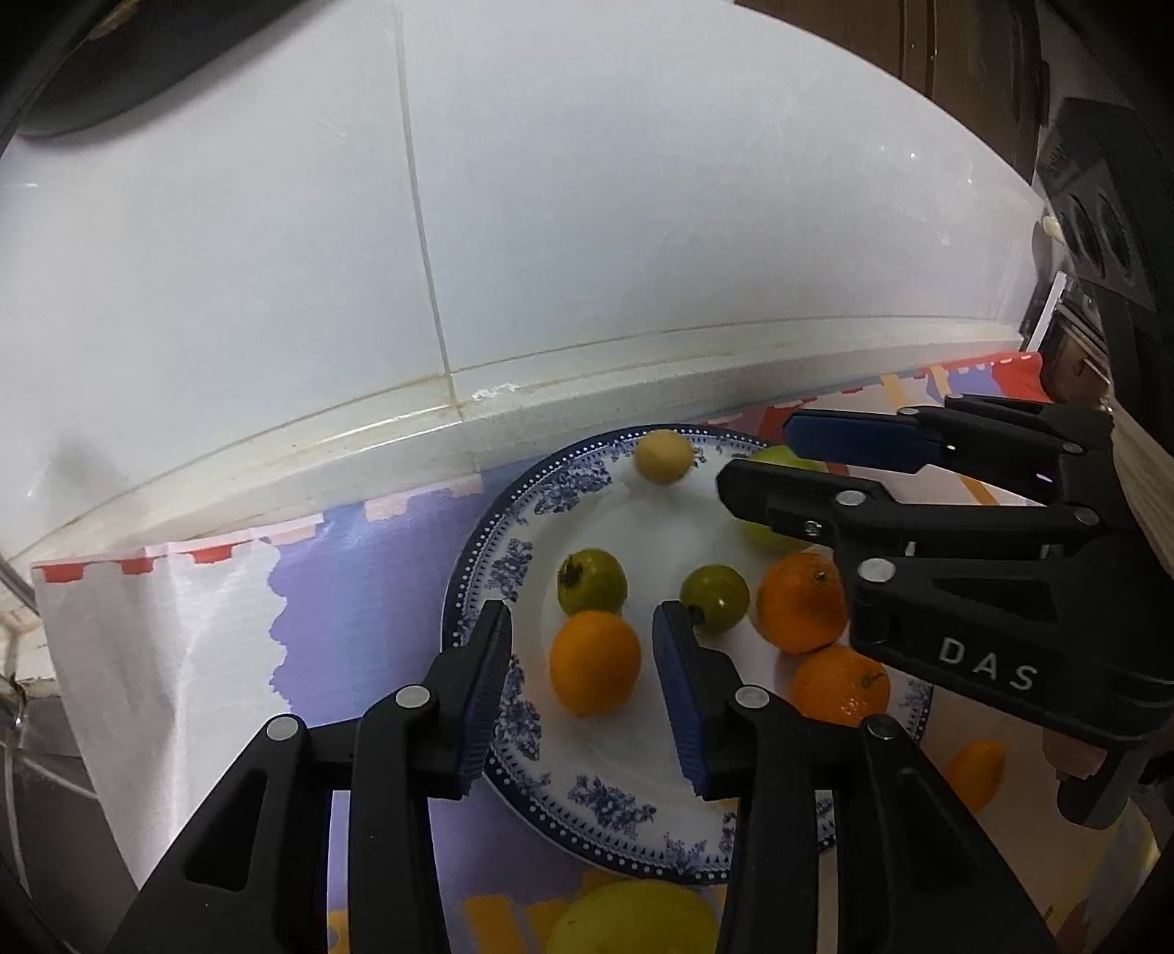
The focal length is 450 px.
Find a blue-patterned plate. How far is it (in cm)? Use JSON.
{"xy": [601, 787], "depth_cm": 13.1}
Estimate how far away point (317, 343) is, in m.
0.163
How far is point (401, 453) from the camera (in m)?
0.205
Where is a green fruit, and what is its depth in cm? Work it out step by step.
Pixel: (593, 581)
Endpoints: (557, 583), (625, 578)
Size in the image = √((625 − 557)² + (583 − 578)²) = 68 px
Actual size ≈ 2.7 cm
Depth = focal length × actual size ÷ size in the image = 450 × 2.7 ÷ 68 = 17.9 cm
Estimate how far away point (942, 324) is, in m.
0.299
